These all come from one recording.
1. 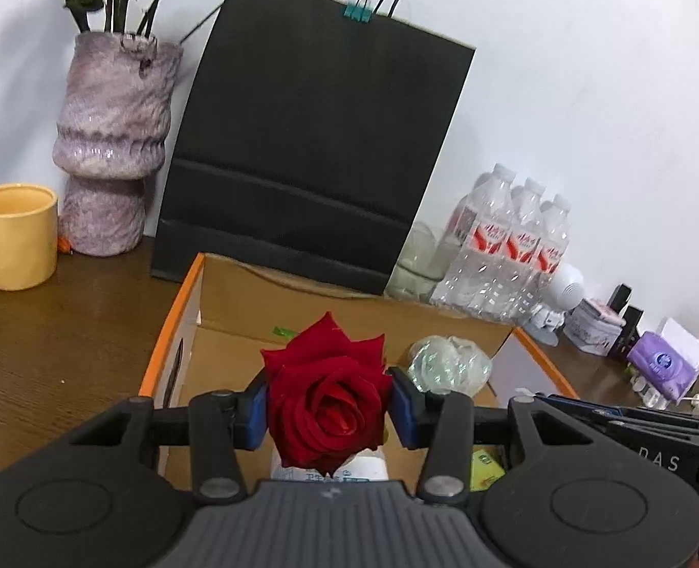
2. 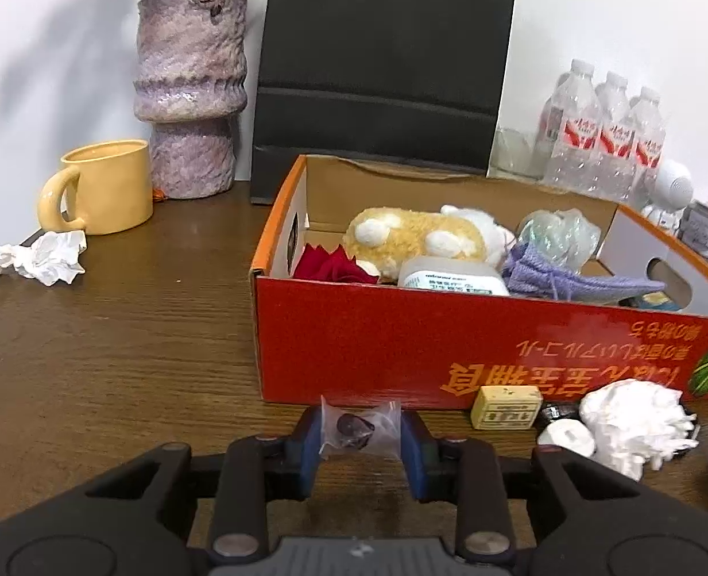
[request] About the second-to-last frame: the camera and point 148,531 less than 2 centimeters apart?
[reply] No.
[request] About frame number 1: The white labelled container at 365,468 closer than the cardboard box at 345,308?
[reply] Yes.
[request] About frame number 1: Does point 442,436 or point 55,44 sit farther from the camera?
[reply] Point 55,44.
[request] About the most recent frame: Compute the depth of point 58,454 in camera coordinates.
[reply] 15.6 centimeters.
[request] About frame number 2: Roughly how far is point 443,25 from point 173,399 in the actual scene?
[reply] 41.3 centimeters.
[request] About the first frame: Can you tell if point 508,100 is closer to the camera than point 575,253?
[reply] Yes.
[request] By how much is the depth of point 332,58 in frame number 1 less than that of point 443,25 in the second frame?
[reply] 5.6 centimeters.
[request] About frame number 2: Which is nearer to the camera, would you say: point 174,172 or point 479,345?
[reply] Point 479,345.
